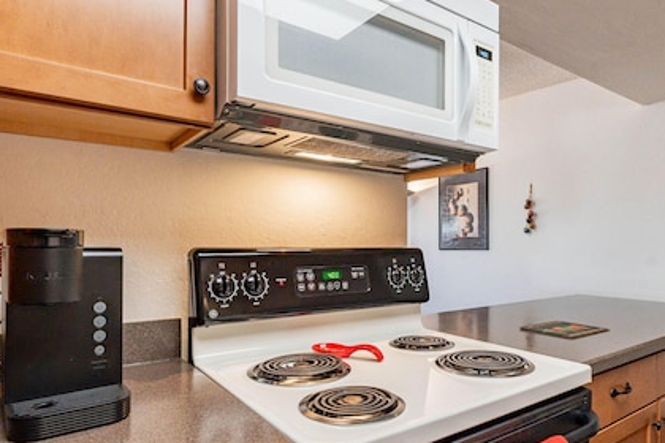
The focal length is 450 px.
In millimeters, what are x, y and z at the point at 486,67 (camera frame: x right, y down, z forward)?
(416, -410, 1207)

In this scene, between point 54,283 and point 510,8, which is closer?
point 54,283

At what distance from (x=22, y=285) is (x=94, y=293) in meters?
0.13

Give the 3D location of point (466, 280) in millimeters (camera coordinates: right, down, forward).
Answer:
(1288, 571, 4218)

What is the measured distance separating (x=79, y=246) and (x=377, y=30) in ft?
2.48

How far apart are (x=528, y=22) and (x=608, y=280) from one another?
6.74ft

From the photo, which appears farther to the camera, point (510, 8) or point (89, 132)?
point (510, 8)

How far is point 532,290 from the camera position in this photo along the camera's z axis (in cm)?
360

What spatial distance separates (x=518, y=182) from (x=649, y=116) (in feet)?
3.50

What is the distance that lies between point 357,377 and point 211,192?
0.61 metres

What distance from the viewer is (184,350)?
116 cm

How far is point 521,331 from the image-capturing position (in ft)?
4.80

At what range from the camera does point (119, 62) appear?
84cm

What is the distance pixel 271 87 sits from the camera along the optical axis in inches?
34.9

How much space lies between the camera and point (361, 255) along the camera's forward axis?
4.48 ft

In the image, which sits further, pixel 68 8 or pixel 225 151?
pixel 225 151

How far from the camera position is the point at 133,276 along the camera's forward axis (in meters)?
1.13

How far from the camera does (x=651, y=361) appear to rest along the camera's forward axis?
1.30 metres

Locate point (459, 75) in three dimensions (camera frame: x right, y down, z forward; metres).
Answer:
(0.33, -0.37, 1.15)

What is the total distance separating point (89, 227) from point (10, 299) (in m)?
0.36

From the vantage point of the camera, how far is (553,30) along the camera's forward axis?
202 cm

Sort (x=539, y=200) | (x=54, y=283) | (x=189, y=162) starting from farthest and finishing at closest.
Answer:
(x=539, y=200) → (x=189, y=162) → (x=54, y=283)

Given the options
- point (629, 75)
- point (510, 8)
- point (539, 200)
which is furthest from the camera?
point (539, 200)
